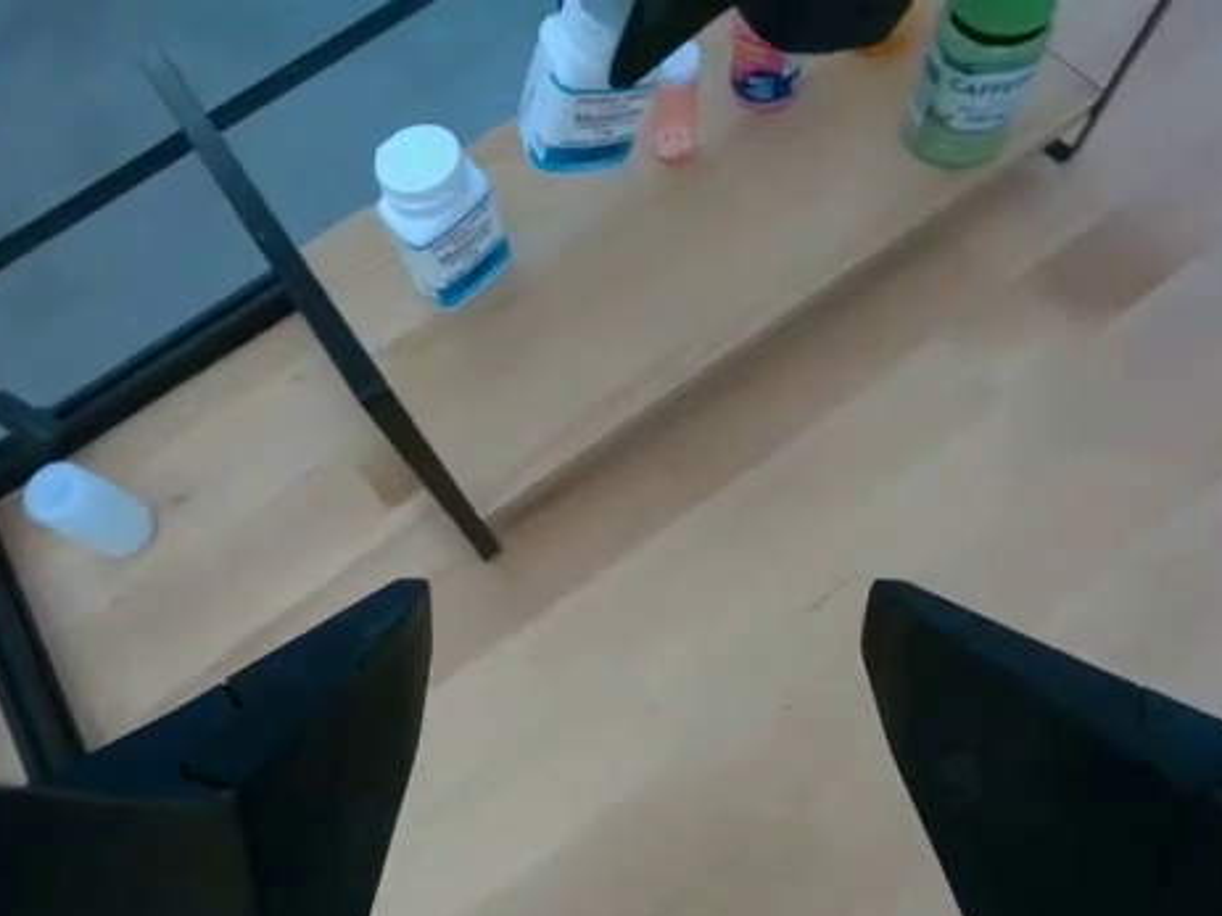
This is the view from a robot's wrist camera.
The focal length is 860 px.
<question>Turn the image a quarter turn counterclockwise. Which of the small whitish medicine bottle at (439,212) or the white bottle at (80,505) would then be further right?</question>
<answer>the white bottle</answer>
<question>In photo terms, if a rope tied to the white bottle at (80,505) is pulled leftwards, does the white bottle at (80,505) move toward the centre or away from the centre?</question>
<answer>away from the centre</answer>
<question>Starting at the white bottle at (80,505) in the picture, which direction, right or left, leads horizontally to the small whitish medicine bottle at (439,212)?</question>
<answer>right</answer>
